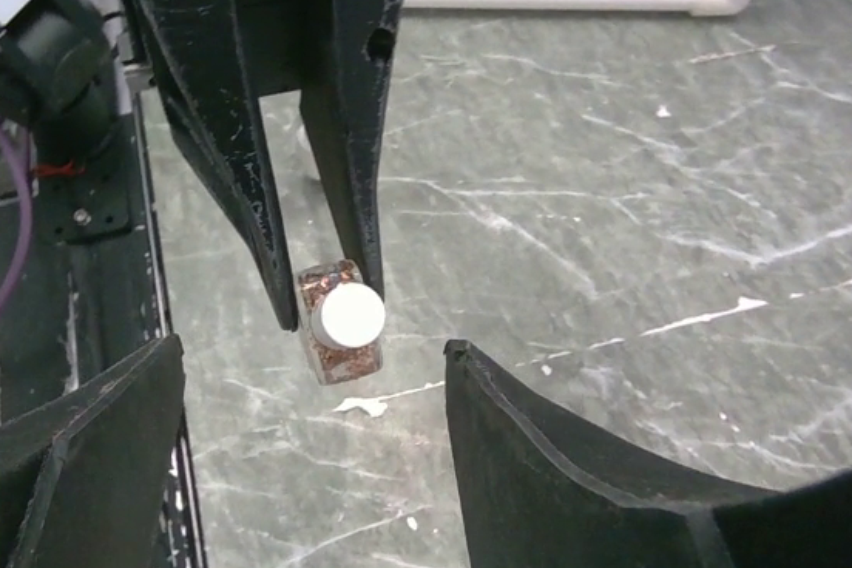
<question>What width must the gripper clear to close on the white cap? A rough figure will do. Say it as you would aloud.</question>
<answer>Eighteen millimetres.</answer>
